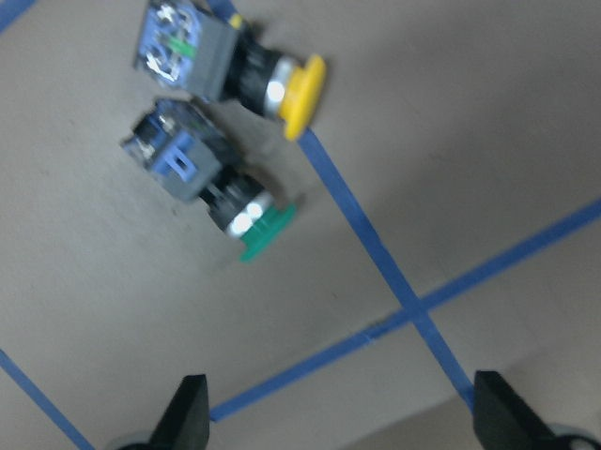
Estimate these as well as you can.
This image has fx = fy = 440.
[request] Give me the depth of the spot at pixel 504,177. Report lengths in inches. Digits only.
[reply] 9.3
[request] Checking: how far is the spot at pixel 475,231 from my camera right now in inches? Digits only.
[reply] 9.7
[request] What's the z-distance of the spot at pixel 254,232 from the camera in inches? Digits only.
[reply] 9.0
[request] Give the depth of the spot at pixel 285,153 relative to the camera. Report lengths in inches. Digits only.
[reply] 9.4
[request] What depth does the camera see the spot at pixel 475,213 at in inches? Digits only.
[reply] 9.5
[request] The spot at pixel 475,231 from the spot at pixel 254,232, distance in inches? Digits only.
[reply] 4.9
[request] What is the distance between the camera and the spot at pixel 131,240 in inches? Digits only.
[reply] 10.2
